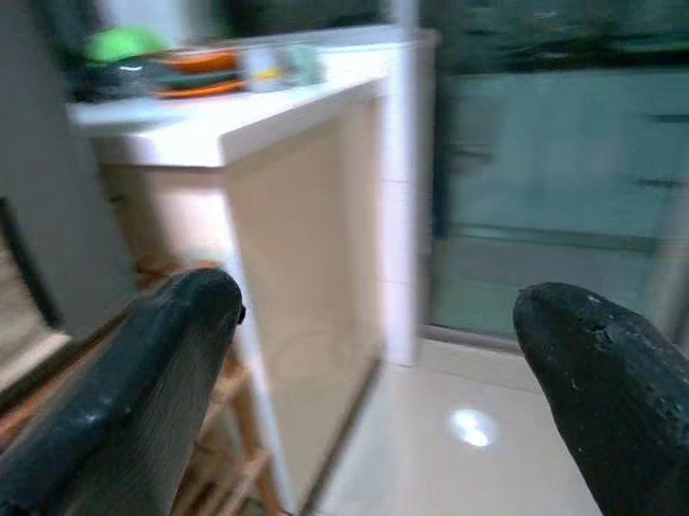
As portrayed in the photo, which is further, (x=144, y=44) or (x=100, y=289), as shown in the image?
(x=144, y=44)

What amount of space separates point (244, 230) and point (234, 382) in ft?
0.73

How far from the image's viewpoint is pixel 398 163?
0.95 meters

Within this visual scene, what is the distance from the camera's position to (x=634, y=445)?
6.5 cm

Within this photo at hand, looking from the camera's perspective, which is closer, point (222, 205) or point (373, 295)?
point (222, 205)

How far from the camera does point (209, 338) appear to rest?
0.09 meters

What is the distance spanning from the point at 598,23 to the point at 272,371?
916 millimetres

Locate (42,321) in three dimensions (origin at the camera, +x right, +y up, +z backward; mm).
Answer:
(-263, -60, -380)

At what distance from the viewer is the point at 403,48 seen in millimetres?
858

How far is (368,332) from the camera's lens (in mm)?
1023

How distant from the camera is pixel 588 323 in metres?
0.07

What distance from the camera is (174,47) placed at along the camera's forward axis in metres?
0.96

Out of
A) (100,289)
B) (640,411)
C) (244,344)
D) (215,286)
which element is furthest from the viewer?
(244,344)

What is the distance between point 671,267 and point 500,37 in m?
0.66

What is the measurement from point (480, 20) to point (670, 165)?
507 mm

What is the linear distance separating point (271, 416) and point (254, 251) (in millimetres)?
270

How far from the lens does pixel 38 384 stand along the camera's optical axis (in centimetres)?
38.0

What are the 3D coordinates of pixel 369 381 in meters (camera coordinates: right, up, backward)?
(0.060, -0.323, -1.101)

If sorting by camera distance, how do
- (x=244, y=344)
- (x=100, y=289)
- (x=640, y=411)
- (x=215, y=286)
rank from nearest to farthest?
(x=640, y=411)
(x=215, y=286)
(x=100, y=289)
(x=244, y=344)

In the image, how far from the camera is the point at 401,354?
1198 millimetres

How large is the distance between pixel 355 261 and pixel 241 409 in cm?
38.5

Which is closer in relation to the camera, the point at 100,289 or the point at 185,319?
the point at 185,319

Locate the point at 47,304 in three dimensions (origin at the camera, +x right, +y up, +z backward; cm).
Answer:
(-26.0, -4.6, -38.2)
